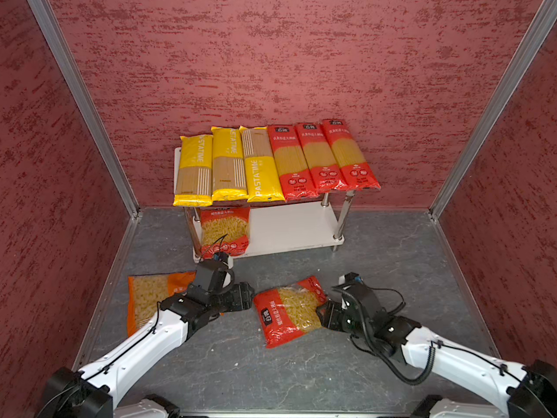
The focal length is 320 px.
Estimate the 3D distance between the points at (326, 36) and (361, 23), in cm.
8.6
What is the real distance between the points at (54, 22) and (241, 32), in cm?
45.6
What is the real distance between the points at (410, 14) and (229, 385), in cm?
102.3
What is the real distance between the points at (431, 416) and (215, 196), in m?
0.66
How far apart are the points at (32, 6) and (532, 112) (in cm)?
125.2
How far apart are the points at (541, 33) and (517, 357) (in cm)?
83.4
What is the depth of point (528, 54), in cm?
81.5
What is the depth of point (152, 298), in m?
0.93
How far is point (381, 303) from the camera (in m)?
0.98
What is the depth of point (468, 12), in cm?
76.0
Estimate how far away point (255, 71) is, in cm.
85.5
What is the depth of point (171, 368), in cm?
85.6
